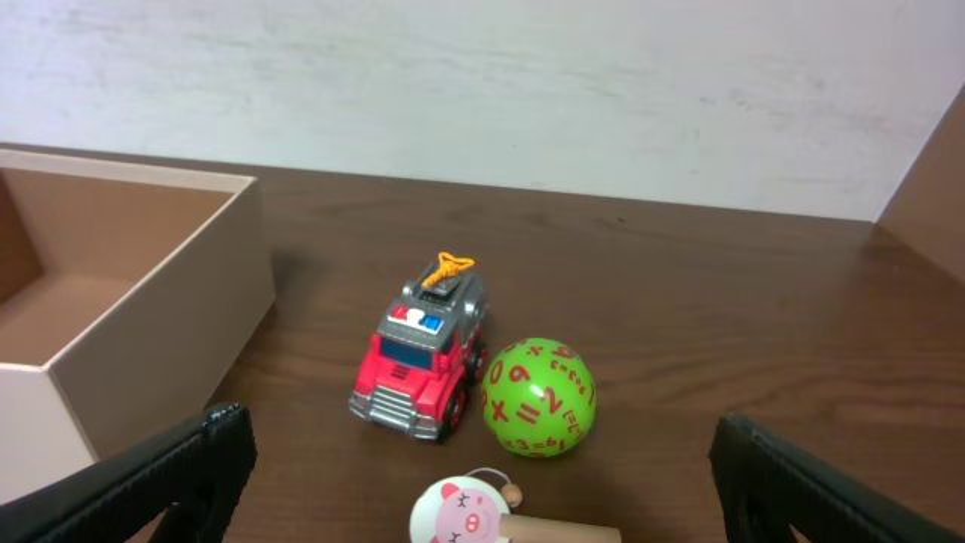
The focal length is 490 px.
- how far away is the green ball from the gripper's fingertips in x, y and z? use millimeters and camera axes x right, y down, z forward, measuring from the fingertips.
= [31, 23, 157]
